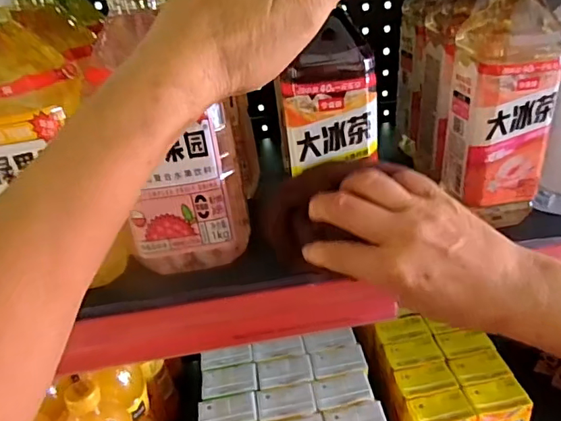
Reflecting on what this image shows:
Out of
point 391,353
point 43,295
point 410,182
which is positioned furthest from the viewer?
point 391,353

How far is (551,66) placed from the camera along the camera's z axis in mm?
331

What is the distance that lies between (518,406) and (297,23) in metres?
0.499

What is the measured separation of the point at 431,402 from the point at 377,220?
346 mm

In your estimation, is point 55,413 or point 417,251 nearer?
point 417,251

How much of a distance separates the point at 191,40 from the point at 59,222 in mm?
95

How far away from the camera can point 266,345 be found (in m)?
0.641

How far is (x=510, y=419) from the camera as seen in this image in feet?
1.757

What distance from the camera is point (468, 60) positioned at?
1.152 ft

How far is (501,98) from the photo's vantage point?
338 mm

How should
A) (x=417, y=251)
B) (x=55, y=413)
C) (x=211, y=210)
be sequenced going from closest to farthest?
1. (x=417, y=251)
2. (x=211, y=210)
3. (x=55, y=413)

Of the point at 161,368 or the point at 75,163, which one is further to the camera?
the point at 161,368

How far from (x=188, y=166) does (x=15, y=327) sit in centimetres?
16.3

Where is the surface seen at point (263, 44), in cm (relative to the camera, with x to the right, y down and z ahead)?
(-0.7, -7.6, 23.1)

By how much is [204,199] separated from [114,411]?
0.944 feet

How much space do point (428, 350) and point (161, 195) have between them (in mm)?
417

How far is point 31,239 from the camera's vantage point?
0.205 metres

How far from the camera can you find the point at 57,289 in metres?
0.212

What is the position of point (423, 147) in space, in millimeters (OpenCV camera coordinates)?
(135, -59, 463)

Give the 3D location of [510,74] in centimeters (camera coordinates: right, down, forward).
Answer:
(15.5, -9.2, 32.9)

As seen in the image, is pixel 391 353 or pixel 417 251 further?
pixel 391 353

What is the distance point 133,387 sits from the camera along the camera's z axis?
1.859 ft

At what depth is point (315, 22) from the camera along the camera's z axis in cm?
23.3
